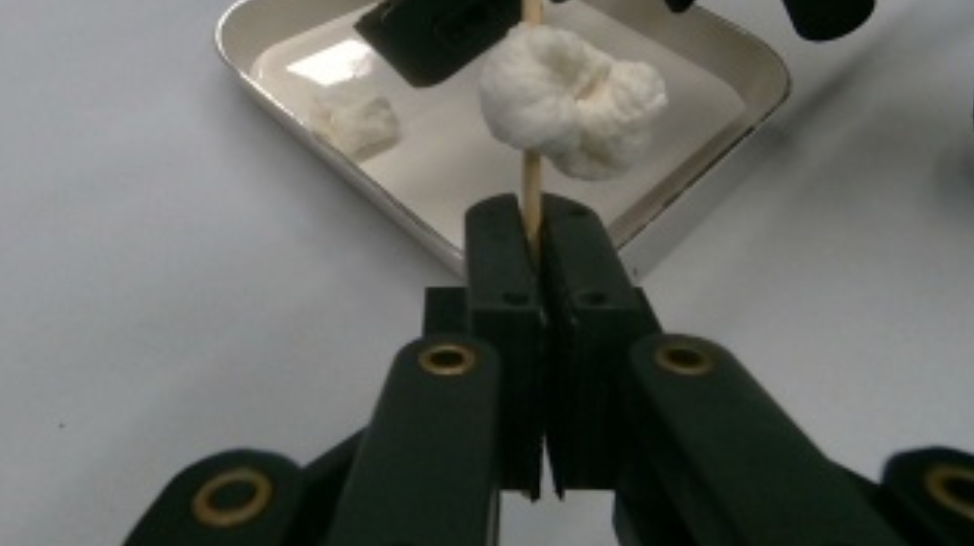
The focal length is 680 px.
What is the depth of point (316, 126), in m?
0.20
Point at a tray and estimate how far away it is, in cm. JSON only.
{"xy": [444, 170], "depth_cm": 20.3}
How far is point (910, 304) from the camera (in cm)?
18.7
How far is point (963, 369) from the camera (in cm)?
17.3
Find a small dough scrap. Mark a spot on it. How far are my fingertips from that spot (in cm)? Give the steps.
Where the fingertips would meet: pixel (514, 257), depth ≈ 11.4 cm
Small dough scrap: pixel (351, 117), depth ≈ 19.8 cm
Forward = object depth − fingertip depth = 19.8 − 11.4 = 8.4 cm
Right of the fingertips ≈ -4.0 cm
Down from the fingertips ≈ -3.5 cm
Straight-line distance = √(forward² + right² + down²) = √(8.4² + (-4.0)² + (-3.5)²) = 9.9 cm
